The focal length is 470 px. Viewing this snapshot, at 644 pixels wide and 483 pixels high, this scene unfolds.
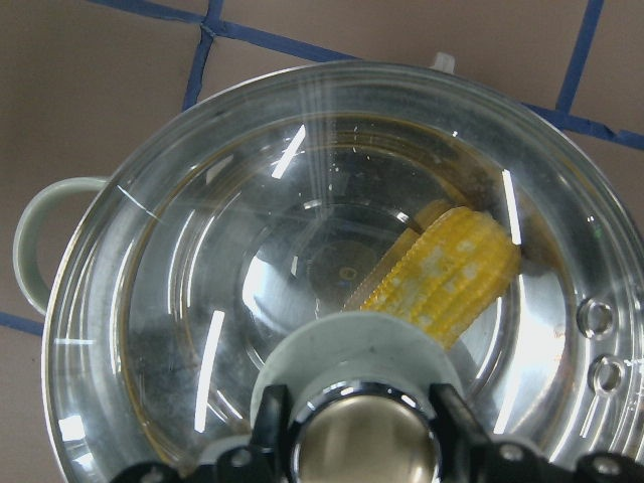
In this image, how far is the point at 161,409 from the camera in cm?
22.4

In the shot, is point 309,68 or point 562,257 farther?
point 562,257

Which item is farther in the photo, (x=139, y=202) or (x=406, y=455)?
(x=139, y=202)

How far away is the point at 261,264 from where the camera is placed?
0.279 m

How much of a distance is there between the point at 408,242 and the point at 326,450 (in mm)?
168

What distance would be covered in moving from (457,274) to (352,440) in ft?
0.403

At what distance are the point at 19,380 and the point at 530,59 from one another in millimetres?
428

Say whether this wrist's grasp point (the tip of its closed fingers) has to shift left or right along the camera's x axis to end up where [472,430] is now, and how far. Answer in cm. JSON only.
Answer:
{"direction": "right", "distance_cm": 2.7}

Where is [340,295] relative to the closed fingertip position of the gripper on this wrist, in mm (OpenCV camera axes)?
(-1, -24, 135)

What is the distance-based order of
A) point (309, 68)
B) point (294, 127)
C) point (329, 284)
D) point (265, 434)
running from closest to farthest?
1. point (265, 434)
2. point (309, 68)
3. point (294, 127)
4. point (329, 284)

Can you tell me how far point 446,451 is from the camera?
0.440 ft

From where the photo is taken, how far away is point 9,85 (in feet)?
1.053

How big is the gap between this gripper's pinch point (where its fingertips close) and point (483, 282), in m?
0.101

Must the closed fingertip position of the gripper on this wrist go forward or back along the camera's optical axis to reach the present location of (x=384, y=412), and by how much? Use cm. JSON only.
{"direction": "back", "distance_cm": 3.3}

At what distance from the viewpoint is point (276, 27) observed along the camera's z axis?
311mm

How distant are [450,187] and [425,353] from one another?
11.8 centimetres

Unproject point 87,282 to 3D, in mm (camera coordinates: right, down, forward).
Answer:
(-98, 17, 193)

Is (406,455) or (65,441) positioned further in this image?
(65,441)

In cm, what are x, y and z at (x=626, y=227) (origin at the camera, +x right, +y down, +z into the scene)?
(12.2, -0.6, 18.9)

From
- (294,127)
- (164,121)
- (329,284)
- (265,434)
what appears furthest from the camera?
(164,121)

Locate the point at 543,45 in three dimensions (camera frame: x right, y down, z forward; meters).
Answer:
(0.144, -0.129, 0.307)

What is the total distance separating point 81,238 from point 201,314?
0.292 ft

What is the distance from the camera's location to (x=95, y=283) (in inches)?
7.69

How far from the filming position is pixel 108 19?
1.028 ft

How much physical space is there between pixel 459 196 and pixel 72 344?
0.639 feet

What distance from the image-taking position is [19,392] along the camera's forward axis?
34.7cm

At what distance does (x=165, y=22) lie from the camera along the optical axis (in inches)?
12.30
